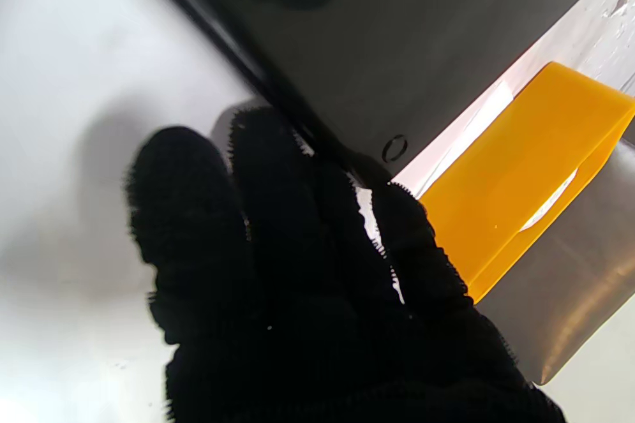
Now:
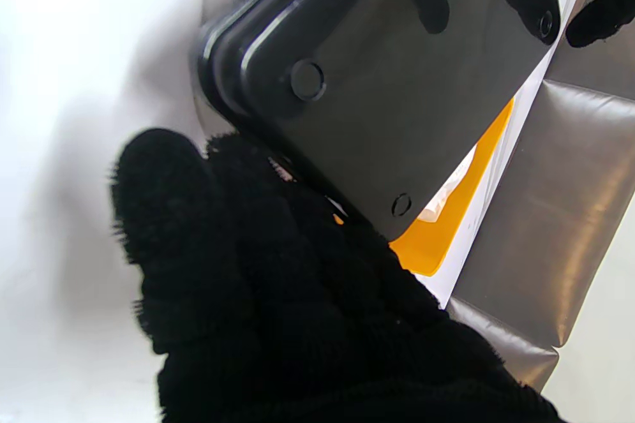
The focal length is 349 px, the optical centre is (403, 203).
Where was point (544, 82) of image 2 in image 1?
hidden
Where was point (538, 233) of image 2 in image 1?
[555, 275]
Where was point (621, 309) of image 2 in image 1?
[608, 370]
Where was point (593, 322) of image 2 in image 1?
[579, 373]
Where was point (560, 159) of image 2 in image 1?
[599, 213]
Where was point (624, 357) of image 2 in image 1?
[596, 414]
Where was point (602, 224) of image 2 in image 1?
[618, 288]
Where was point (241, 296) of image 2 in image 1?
on the gripper
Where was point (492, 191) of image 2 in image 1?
hidden
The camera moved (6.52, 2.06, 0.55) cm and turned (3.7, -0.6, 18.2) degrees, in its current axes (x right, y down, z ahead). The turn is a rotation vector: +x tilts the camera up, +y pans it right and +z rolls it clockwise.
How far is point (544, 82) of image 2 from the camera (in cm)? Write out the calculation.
In image 1: hidden, so can't triangulate
Estimated depth ≈ 58.3 cm
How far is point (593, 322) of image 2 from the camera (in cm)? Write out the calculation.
In image 1: (579, 373)
Lens distortion: small
Corrected for the turn = (579, 373) rotated by (-3.7, 0.6, -18.2) degrees = (638, 335)
Shift in x = 638 − 593 = 45 px
Pixels from centre = 638 − 403 = 235 px
Depth = (focal length × move right − pixels from centre × move ahead) / shift = (349 × 6.52 − 235 × 0.55) / 45 = (2275.48 − 129.25) / 45 = 2146.23 / 45 = 47.7 cm
